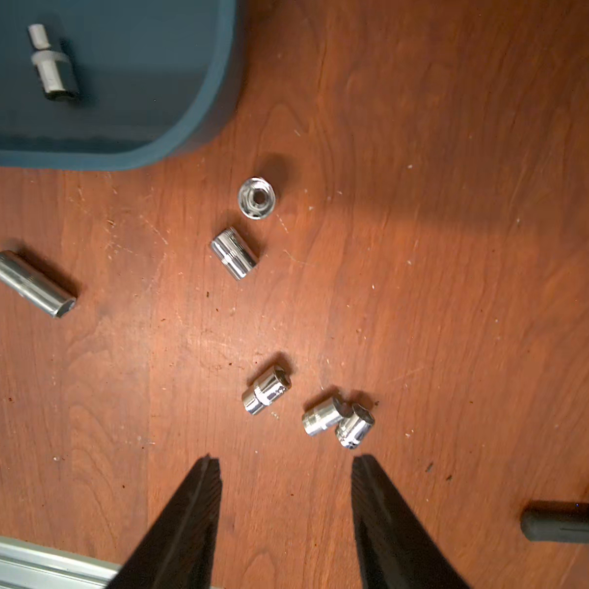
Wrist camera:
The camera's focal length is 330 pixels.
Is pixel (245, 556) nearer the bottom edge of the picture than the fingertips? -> yes
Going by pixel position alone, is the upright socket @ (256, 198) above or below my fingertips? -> above
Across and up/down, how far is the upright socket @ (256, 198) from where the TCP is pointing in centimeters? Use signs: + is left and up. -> [+2.1, +5.1]
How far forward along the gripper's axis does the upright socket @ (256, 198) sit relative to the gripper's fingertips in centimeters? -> 11.5
